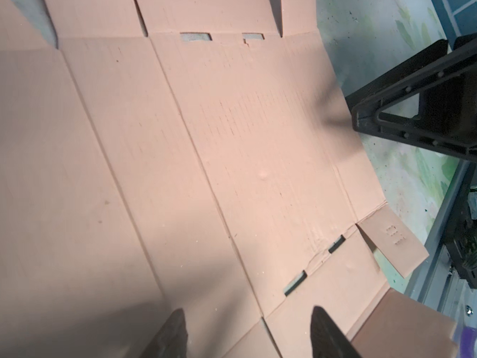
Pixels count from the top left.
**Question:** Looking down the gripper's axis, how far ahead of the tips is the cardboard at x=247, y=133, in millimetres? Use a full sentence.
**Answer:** The cardboard at x=247, y=133 lies ahead of the gripper tips, along the gripper axis, by 80mm.

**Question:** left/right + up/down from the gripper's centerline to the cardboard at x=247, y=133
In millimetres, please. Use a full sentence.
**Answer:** In the plane perpendicular to the gripper's axis, the tool must move to align with the cardboard at x=247, y=133 by 2mm right and 46mm up.

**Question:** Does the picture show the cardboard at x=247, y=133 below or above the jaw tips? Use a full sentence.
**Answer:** The cardboard at x=247, y=133 appears above the jaw tips in the picture.

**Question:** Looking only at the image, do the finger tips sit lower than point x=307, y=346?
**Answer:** No.

